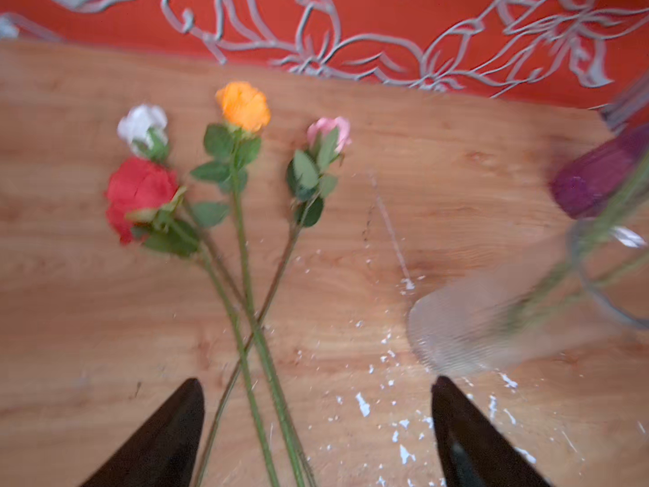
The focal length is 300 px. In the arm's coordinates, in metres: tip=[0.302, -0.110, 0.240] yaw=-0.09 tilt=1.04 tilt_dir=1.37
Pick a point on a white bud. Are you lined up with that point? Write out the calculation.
White bud: at (142, 123)
Where the gripper would land, going straight down: (267, 413)
Gap right in the image ~ -0.174 m
Gap up in the image ~ 0.279 m
Image right, in the arm's axes = (cos(yaw), sin(yaw)) = (cos(-0.09), sin(-0.09)) = (0.996, -0.090)
Image up, in the arm's axes = (-sin(yaw), cos(yaw)) = (0.090, 0.996)
Move = gap right * image right + gap up * image up = -0.174 * (0.996, -0.090) + 0.279 * (0.090, 0.996) = (-0.148, 0.294) m
Target = tip + move = (0.302, -0.110) + (-0.148, 0.294) = (0.154, 0.184) m
Distance to move = sqrt((-0.148)**2 + 0.294**2) = 0.329 m
Lined up (within 0.02 m)? 0.329 >= 0.02, so no
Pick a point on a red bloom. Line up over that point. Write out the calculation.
Red bloom: at (139, 196)
Where the gripper would land, going straight down: (267, 413)
Gap right in the image ~ -0.150 m
Gap up in the image ~ 0.181 m
Image right, in the arm's axes = (cos(yaw), sin(yaw)) = (cos(-0.09), sin(-0.09)) = (0.996, -0.090)
Image up, in the arm's axes = (-sin(yaw), cos(yaw)) = (0.090, 0.996)
Move = gap right * image right + gap up * image up = -0.150 * (0.996, -0.090) + 0.181 * (0.090, 0.996) = (-0.133, 0.194) m
Target = tip + move = (0.302, -0.110) + (-0.133, 0.194) = (0.169, 0.084) m
Distance to move = sqrt((-0.133)**2 + 0.194**2) = 0.235 m
Lined up before moving (within 0.02 m)? 0.235 >= 0.02, so no
